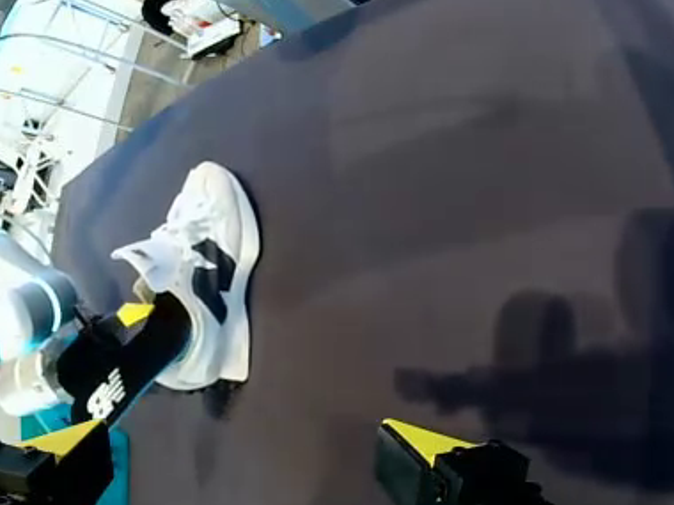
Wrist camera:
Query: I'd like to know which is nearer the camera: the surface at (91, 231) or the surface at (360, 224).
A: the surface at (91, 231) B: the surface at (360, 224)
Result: B
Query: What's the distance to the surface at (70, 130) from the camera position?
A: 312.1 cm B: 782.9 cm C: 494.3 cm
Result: A
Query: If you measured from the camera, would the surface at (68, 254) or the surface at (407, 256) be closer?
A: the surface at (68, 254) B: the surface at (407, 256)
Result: B
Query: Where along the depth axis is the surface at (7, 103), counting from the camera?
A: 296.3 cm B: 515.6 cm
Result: A
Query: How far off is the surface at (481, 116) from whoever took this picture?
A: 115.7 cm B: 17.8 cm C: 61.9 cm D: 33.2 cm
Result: D
